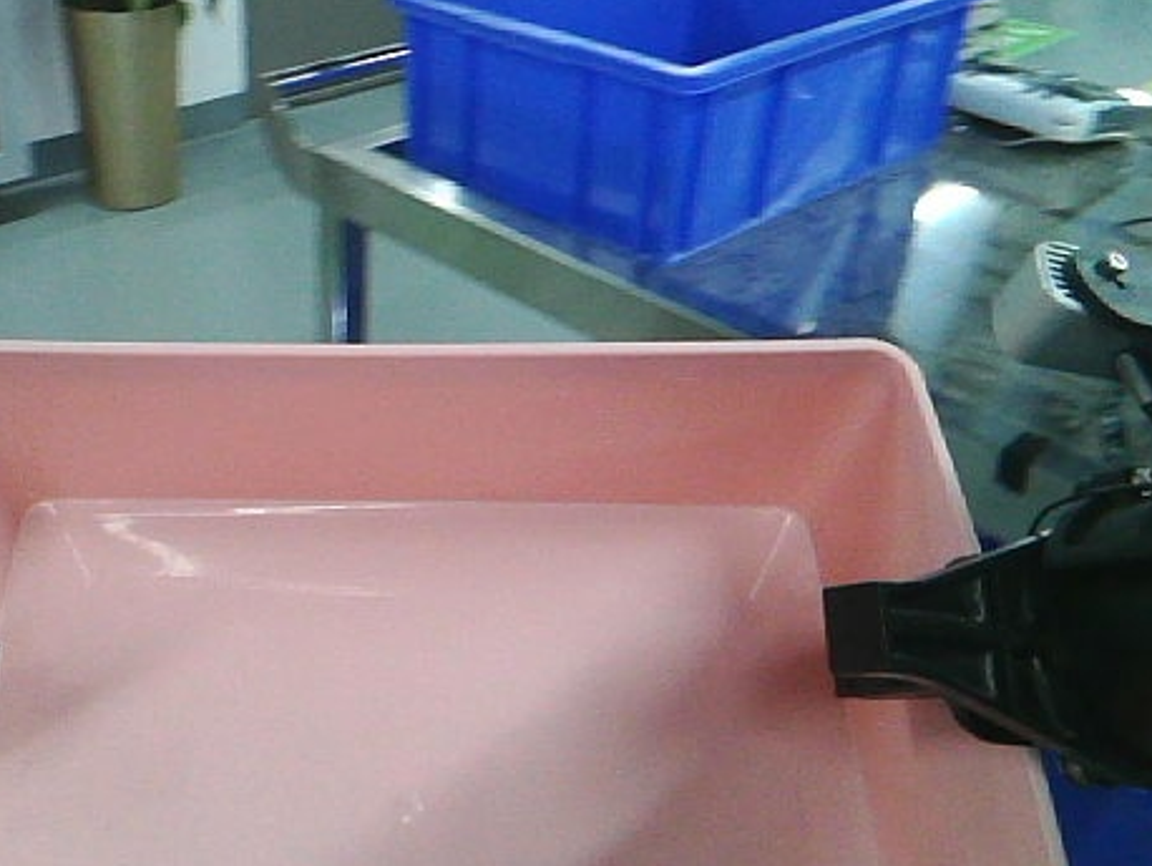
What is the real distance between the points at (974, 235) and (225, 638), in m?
0.864
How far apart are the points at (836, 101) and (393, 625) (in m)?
0.794
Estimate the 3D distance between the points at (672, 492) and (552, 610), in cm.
6.3
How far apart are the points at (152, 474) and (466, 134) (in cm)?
73.5
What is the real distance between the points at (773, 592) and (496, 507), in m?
0.105
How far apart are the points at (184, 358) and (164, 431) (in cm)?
4.5
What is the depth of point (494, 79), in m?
1.087
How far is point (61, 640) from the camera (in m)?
0.448
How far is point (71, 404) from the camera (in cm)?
42.5
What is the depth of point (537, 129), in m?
1.067
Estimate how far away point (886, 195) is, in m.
1.151
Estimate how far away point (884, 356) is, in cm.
40.0
